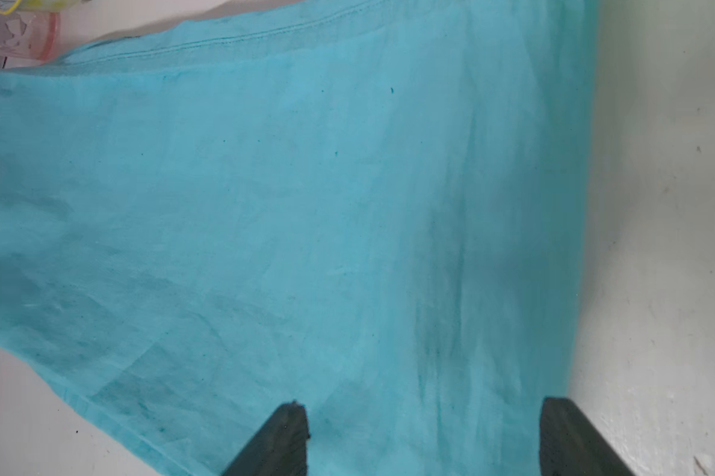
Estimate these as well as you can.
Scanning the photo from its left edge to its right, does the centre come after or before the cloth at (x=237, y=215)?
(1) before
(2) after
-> (2) after
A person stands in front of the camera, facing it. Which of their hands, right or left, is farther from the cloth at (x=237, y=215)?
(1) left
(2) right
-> (1) left
